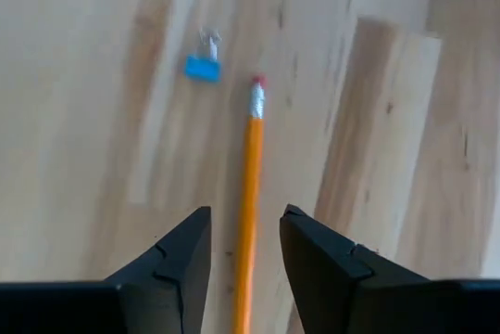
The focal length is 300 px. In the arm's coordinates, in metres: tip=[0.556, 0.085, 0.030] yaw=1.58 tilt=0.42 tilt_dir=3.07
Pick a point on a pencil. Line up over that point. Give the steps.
Pencil: pixel (245, 204)
Going straight down, the gripper lands at: (245, 215)
Error right in the picture ~ 0.000 m
Error up in the picture ~ 0.005 m
Picture right, in the arm's axes = (cos(yaw), sin(yaw)) = (cos(1.58), sin(1.58)) = (-0.009, 1.000)
Picture up, in the arm's axes = (-sin(yaw), cos(yaw)) = (-1.000, -0.009)
Move = error right * picture right + error up * picture up = 0.000 * (-0.009, 1.000) + 0.005 * (-1.000, -0.009) = (-0.005, 0.000) m
New position = tip + move = (0.556, 0.085) + (-0.005, 0.000) = (0.551, 0.085) m
Length of the move = sqrt((-0.005)**2 + 0.000**2) = 0.005 m
Lined up before moving (within 0.02 m)? 0.005 < 0.02, so yes
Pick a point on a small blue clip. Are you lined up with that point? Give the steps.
Small blue clip: pixel (201, 68)
Going straight down, the gripper lands at: (245, 215)
Error right in the picture ~ -0.019 m
Error up in the picture ~ 0.064 m
Picture right, in the arm's axes = (cos(yaw), sin(yaw)) = (cos(1.58), sin(1.58)) = (-0.009, 1.000)
Picture up, in the arm's axes = (-sin(yaw), cos(yaw)) = (-1.000, -0.009)
Move = error right * picture right + error up * picture up = -0.019 * (-0.009, 1.000) + 0.064 * (-1.000, -0.009) = (-0.064, -0.020) m
New position = tip + move = (0.556, 0.085) + (-0.064, -0.020) = (0.492, 0.065) m
Length of the move = sqrt((-0.064)**2 + (-0.020)**2) = 0.067 m
Lined up (within 0.02 m)? 0.067 >= 0.02, so no
